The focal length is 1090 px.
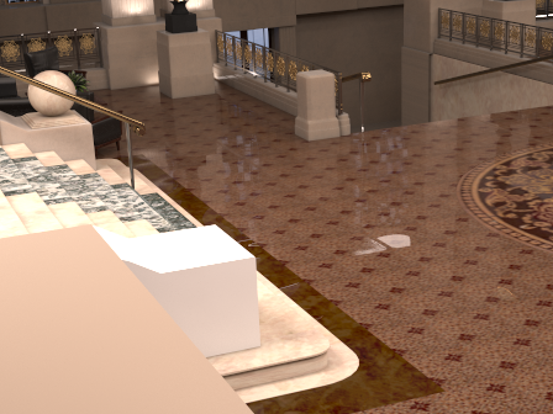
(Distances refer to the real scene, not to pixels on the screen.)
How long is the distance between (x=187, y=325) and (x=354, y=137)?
282 inches

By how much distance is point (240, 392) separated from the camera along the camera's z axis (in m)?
7.18

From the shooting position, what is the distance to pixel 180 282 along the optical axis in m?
7.18

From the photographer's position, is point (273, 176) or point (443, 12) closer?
point (273, 176)

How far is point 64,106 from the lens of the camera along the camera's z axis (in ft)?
38.5

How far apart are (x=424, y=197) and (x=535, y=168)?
1.70m

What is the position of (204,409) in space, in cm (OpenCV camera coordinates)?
(-33, 92, 489)

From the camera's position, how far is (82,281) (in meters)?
6.59

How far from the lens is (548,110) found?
1507 cm

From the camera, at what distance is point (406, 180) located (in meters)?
12.0

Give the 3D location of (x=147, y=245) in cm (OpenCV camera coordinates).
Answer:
(-91, 28, 767)

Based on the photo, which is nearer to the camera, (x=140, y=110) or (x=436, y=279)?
(x=436, y=279)

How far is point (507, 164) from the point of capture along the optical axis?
1248cm

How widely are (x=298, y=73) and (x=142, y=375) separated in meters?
9.20

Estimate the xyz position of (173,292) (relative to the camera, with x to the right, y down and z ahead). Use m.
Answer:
(-0.68, 0.57, 7.18)

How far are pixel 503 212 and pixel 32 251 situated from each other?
5.26 meters

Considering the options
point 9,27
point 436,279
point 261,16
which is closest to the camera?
point 436,279

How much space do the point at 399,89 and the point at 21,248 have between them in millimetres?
21886

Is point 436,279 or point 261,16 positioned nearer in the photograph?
point 436,279

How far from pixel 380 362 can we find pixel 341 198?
13.3 ft

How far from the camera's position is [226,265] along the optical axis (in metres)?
7.28

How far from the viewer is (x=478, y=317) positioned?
8.24 metres

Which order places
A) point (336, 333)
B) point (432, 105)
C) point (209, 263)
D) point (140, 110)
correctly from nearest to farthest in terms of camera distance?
1. point (209, 263)
2. point (336, 333)
3. point (140, 110)
4. point (432, 105)
